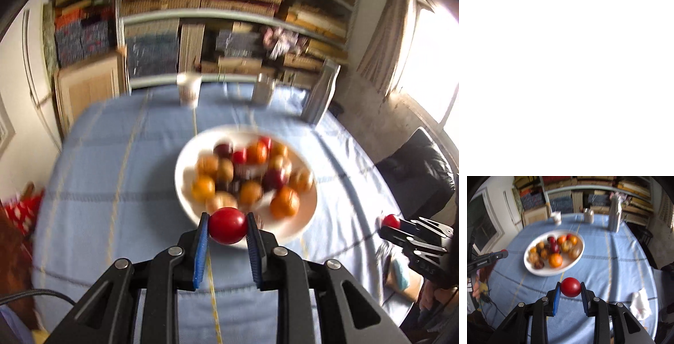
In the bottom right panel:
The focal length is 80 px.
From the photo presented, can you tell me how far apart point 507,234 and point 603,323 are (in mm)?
1651

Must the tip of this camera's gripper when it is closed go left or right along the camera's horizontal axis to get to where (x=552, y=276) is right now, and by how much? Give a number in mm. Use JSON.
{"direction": "left", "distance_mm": 63}

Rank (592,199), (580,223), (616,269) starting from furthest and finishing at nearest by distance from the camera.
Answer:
(592,199), (580,223), (616,269)

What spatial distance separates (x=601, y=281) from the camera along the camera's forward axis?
0.748 ft

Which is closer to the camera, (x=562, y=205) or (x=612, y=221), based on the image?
(x=612, y=221)

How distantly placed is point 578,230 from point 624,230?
28.8cm

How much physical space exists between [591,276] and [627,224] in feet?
4.722

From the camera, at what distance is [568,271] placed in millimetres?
267

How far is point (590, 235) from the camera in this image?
1.244 ft

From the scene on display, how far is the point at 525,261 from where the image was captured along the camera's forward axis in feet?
0.912

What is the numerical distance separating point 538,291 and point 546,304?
0.630 feet

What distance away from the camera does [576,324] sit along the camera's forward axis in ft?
0.535

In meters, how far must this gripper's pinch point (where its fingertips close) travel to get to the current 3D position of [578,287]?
0.026

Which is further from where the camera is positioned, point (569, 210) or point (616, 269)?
point (569, 210)

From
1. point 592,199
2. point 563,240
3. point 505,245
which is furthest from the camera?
point 505,245

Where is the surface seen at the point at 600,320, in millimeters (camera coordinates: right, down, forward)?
(22, 42, 45)

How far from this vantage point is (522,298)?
0.223 metres

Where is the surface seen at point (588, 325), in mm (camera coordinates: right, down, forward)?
(44, 153, 152)

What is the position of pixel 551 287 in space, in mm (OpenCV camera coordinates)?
(-63, 73, 241)

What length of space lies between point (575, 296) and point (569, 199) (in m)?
1.411

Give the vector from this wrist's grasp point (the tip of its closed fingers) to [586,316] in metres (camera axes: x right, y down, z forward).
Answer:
(0.039, 0.101, 0.043)

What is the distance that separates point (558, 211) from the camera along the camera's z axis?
119.1cm

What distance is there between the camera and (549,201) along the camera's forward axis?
1033 mm

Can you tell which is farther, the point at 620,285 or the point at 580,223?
the point at 580,223

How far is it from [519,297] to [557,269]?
0.180 meters

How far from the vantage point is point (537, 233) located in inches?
19.24

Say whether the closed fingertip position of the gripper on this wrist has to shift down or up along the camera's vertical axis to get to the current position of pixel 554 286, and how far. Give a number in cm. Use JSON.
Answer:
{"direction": "down", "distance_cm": 3.5}
